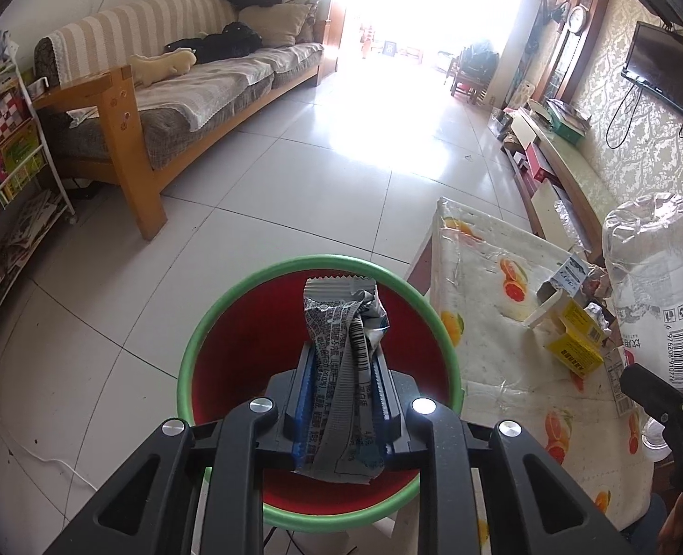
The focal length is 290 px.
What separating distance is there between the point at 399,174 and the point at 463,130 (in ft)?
3.766

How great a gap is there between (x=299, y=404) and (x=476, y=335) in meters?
0.278

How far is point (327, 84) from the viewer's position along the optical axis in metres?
2.005

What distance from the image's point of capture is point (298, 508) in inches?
6.22

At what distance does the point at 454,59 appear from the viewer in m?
2.536

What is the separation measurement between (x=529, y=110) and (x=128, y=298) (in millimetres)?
2461

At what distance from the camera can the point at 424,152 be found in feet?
4.878

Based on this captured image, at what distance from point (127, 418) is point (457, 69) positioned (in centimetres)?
373.1

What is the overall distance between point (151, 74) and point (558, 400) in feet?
5.281

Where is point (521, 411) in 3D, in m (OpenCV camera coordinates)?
(0.201, 0.149, 0.250)

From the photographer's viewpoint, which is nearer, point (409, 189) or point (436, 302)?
point (436, 302)

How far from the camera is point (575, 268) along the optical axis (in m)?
0.362

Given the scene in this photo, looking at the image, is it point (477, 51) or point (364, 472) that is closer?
point (364, 472)

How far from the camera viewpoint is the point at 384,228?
3.393 ft

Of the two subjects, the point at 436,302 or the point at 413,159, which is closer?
the point at 436,302

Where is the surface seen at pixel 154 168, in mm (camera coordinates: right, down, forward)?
(-589, -346, 720)

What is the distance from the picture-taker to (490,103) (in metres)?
2.498

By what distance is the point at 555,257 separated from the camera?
423mm

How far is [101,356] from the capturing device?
1.888 feet

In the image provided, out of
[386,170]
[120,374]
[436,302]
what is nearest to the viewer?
[436,302]

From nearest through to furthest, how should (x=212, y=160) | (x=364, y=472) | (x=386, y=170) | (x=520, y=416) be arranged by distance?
(x=364, y=472) < (x=520, y=416) < (x=212, y=160) < (x=386, y=170)

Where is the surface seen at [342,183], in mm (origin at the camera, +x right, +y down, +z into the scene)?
(4, -392, 1156)

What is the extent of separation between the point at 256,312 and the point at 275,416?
8.96 inches
